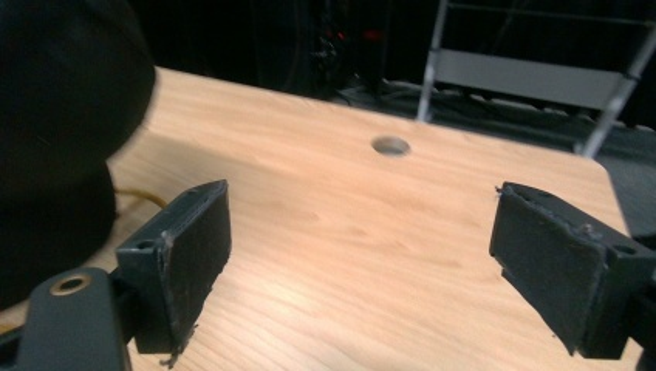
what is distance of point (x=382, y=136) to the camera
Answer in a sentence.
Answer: Measured from the camera, point (x=382, y=136) is 46.7 cm away.
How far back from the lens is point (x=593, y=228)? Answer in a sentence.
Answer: The estimated depth of point (x=593, y=228) from the camera is 6.8 cm.
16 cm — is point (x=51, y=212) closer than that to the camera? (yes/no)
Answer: No.
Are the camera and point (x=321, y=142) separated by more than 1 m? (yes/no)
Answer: No.
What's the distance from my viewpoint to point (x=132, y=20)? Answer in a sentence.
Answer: Point (x=132, y=20) is at a depth of 22.0 cm.
